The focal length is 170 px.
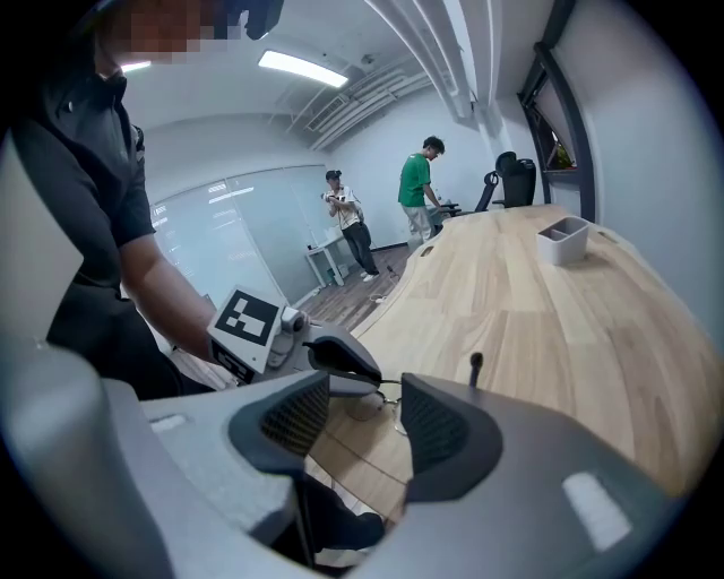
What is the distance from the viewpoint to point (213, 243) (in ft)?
6.345

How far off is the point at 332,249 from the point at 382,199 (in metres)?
1.521

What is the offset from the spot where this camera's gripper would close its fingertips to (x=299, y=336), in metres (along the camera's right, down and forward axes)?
(-0.069, 0.005, 0.084)

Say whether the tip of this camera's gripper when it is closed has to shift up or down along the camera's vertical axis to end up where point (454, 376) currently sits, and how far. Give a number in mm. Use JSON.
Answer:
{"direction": "down", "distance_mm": 67}

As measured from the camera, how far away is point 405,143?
253.6 cm

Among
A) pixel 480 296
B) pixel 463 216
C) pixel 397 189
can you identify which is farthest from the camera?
pixel 397 189

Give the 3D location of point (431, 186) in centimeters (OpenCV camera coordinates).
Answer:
(124.5, -186.4, 272.7)

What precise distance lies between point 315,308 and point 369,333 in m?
2.430

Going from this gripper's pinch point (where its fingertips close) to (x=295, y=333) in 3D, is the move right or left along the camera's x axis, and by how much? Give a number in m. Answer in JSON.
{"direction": "left", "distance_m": 0.071}

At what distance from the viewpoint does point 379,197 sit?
3.372 metres

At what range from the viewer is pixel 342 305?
235.5 centimetres

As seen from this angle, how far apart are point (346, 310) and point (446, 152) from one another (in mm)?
3090

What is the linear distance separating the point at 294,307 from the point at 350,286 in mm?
1081

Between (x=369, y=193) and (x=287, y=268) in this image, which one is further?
(x=369, y=193)

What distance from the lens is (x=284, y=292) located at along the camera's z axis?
2802 millimetres

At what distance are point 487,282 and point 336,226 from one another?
10.130 feet

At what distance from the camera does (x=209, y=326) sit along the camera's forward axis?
120 mm

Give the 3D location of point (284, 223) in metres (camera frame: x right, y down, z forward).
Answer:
(-1.416, -1.150, 2.776)

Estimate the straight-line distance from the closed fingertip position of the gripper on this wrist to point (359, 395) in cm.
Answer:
9.4

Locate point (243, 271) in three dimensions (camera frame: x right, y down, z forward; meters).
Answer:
(-1.841, -0.239, 2.292)

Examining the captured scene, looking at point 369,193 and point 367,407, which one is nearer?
point 367,407

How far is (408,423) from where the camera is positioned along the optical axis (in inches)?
3.25

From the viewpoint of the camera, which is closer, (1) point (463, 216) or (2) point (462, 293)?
(2) point (462, 293)

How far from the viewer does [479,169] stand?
7.050 feet

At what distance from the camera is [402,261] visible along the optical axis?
297.3 centimetres

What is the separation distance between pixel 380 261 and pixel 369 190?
1.602 m

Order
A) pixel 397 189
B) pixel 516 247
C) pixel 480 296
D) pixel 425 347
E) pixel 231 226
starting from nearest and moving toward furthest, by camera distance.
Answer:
1. pixel 425 347
2. pixel 480 296
3. pixel 516 247
4. pixel 231 226
5. pixel 397 189
